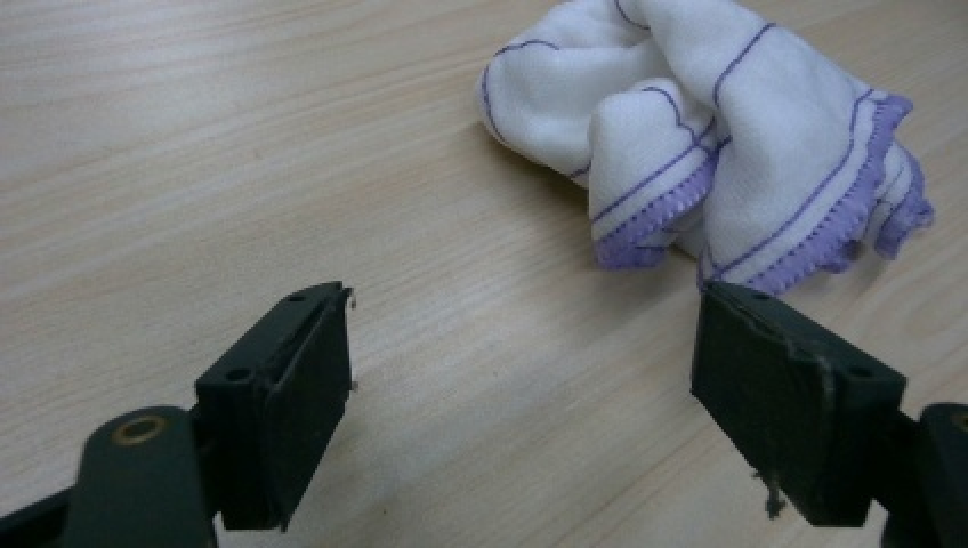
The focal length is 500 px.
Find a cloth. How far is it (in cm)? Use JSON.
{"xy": [720, 138], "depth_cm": 12.7}
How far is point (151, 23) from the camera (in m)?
0.17
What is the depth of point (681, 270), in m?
0.15
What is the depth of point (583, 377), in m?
0.13
